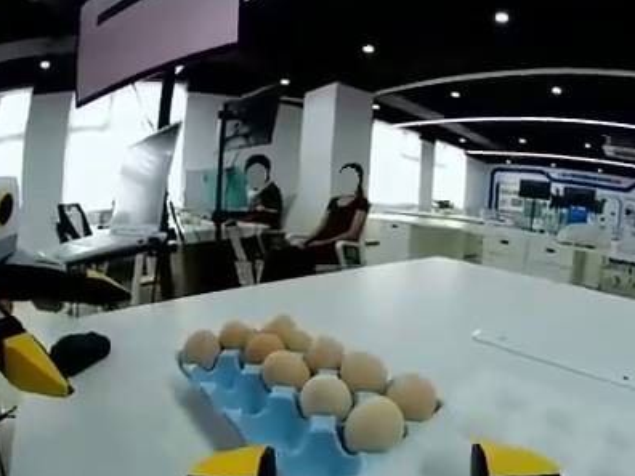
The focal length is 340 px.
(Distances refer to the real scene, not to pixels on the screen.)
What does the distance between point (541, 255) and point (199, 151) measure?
447.8 centimetres

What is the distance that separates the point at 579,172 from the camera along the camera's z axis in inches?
202.96

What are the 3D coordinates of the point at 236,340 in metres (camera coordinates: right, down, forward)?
(-0.086, 0.102, 0.331)

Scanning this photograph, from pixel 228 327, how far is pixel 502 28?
3657 millimetres

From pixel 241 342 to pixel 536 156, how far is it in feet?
23.07

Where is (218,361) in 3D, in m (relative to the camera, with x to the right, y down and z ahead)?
(-0.101, 0.118, 0.311)

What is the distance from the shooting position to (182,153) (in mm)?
4521

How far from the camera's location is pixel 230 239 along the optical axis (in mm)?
2249

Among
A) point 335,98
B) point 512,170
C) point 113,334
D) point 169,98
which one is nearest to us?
point 113,334

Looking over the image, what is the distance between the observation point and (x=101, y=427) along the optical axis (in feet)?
0.75

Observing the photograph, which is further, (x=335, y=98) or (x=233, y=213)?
(x=335, y=98)

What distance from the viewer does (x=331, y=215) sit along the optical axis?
2725 mm

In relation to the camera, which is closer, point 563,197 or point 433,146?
point 563,197

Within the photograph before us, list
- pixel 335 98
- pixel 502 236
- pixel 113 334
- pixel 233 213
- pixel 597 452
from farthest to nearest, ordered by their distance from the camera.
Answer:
pixel 335 98 > pixel 502 236 > pixel 233 213 > pixel 113 334 > pixel 597 452

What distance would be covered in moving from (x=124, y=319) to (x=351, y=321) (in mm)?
392

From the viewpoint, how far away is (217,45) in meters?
0.61

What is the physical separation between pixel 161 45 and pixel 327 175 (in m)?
3.95

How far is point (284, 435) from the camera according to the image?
0.702 ft

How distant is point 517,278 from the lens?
2.823 feet

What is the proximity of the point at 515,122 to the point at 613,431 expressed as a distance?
20.991 ft

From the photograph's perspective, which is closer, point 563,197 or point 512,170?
point 563,197

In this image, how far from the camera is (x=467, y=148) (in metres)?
5.96

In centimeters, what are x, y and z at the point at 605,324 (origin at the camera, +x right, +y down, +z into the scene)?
(55.8, 15.0, 46.7)
